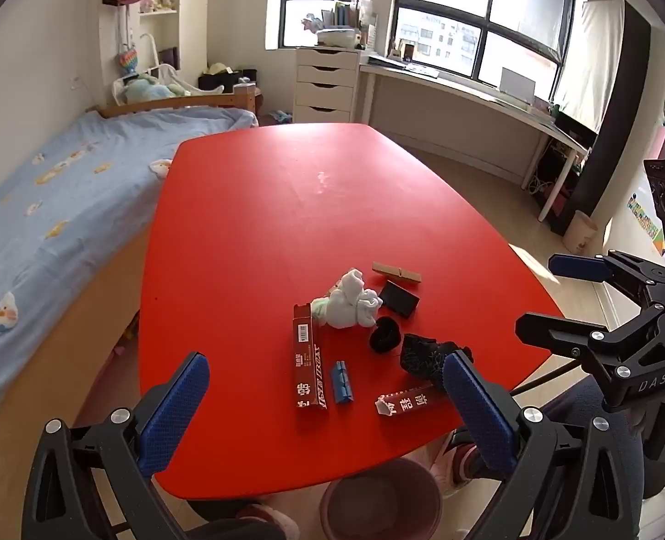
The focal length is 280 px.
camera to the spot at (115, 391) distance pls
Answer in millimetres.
579 millimetres
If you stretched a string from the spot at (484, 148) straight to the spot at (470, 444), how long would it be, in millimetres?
2014 millimetres
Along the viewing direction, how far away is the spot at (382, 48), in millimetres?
1519 millimetres
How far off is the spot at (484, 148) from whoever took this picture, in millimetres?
1773 millimetres
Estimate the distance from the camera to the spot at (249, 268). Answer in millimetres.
313 millimetres
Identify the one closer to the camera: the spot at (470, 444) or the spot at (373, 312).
The spot at (373, 312)
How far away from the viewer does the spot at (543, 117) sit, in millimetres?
1375 millimetres
